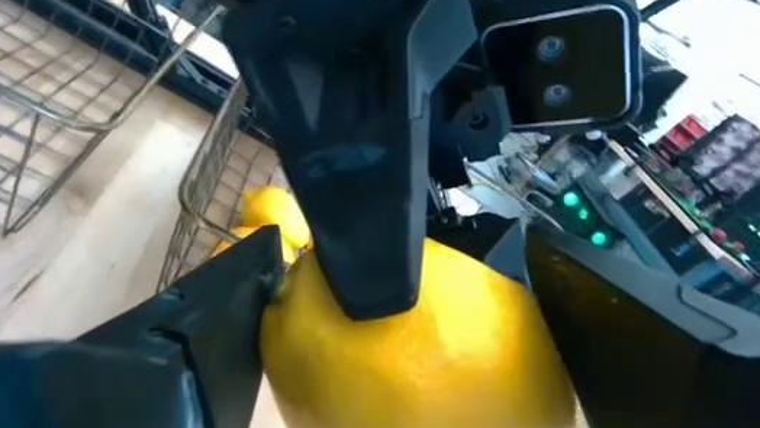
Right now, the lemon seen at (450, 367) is 1.4 in from the gripper tips.
